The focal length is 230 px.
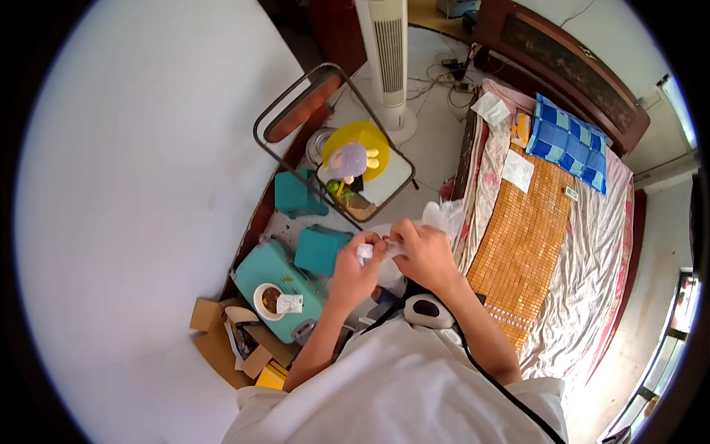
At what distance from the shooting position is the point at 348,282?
0.315 metres

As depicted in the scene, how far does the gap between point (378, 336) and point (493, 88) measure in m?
1.222

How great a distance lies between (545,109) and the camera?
2.577 ft

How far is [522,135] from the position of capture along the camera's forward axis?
2.782 ft

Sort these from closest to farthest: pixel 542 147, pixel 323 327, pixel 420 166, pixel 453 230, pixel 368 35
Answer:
pixel 323 327 < pixel 453 230 < pixel 368 35 < pixel 542 147 < pixel 420 166

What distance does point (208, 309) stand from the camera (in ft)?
3.885

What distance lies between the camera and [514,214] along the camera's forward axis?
89.2cm

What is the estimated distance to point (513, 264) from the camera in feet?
2.876

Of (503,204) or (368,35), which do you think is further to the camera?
(503,204)

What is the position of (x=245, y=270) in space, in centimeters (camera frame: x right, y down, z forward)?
(-71.5, 28.2, 127.4)

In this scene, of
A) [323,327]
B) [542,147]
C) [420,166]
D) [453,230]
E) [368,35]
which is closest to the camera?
[323,327]

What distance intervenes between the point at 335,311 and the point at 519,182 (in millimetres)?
1051

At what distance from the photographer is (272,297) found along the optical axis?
122.4cm

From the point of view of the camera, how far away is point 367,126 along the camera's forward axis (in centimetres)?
102.0

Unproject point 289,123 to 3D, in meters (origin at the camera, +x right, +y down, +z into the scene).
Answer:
(-0.262, -0.378, 0.761)

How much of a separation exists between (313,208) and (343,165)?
0.503m

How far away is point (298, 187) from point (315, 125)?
59.1cm

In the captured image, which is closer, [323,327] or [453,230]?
[323,327]

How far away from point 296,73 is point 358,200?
0.700 metres

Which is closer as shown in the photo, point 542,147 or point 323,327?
point 323,327

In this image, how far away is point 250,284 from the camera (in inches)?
48.38

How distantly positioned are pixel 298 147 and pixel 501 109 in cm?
126.9

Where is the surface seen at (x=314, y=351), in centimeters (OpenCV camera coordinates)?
(-7.3, 20.2, 31.9)
